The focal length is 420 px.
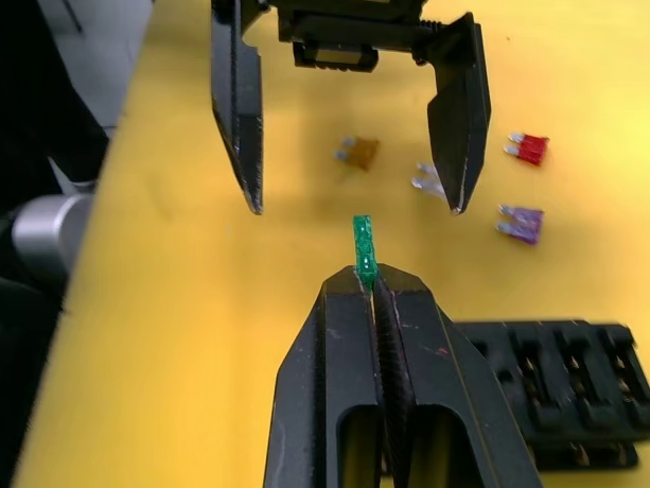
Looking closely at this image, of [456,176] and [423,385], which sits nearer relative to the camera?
[423,385]

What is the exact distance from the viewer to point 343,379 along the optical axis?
61mm

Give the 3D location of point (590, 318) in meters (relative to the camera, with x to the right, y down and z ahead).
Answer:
(0.109, 0.031, 0.170)

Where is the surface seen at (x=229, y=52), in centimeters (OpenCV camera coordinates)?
(-3.2, -6.3, 13.7)

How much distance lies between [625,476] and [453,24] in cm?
17.5

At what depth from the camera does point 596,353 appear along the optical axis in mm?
134

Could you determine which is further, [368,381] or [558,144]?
[558,144]

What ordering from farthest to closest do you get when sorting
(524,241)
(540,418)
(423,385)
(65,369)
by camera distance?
1. (524,241)
2. (65,369)
3. (540,418)
4. (423,385)

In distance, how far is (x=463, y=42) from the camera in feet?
0.528

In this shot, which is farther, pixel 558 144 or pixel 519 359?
pixel 558 144

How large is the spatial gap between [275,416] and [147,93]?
0.719ft

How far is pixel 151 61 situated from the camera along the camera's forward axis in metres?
0.242

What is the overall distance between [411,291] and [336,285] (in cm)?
1.5

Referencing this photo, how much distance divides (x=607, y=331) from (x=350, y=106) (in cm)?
16.2

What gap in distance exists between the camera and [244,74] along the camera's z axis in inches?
5.42

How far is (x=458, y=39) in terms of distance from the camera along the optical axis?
0.164 metres

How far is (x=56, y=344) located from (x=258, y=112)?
0.114 metres

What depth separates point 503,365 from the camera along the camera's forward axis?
133 mm

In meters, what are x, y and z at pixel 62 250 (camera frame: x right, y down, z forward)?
(-0.202, 0.005, 0.318)

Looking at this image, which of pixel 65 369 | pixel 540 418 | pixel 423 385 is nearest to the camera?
pixel 423 385

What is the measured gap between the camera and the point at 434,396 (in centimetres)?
5.9

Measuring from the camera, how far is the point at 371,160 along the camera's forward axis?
210 mm

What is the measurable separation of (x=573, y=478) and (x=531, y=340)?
0.051 metres
